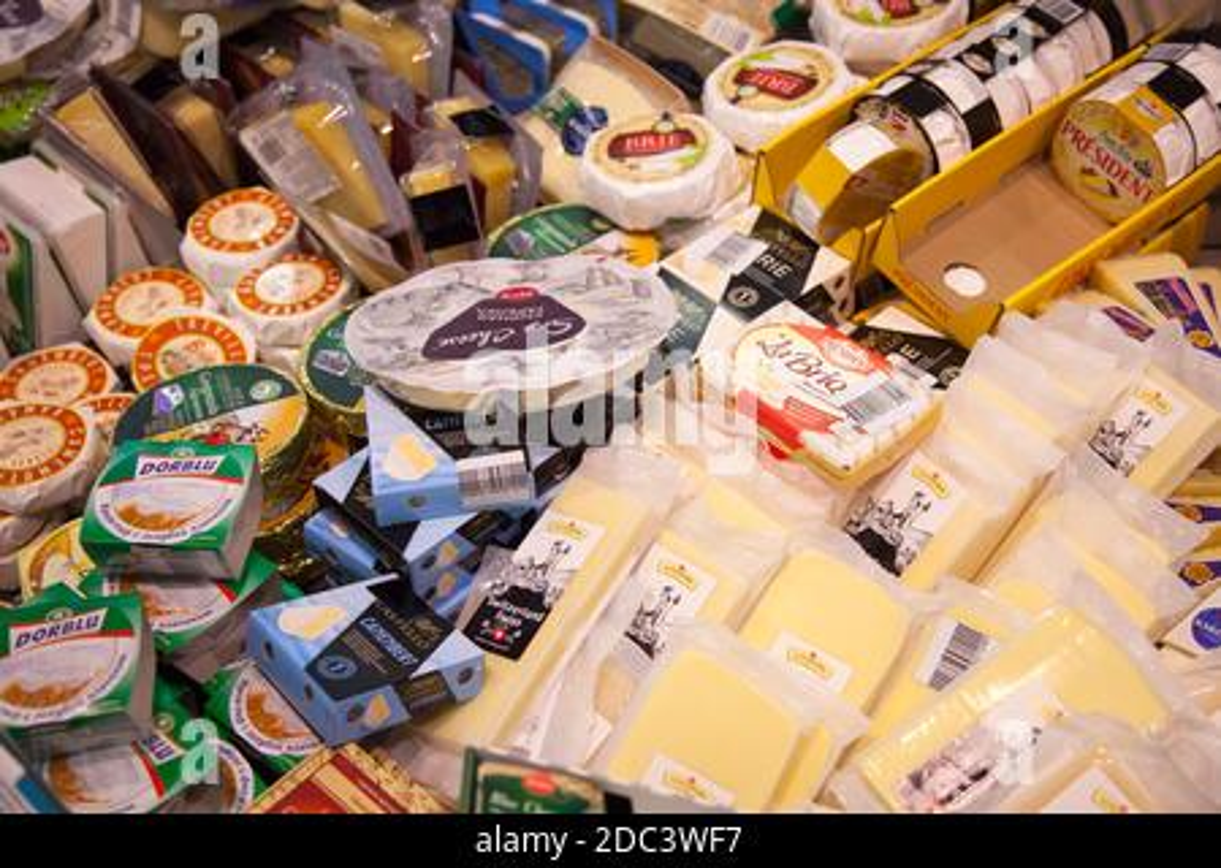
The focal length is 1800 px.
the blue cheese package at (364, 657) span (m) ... 0.12
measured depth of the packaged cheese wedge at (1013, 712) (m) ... 0.91
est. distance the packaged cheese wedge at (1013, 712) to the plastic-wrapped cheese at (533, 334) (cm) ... 33
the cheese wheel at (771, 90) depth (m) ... 1.25
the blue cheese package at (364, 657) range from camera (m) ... 0.94
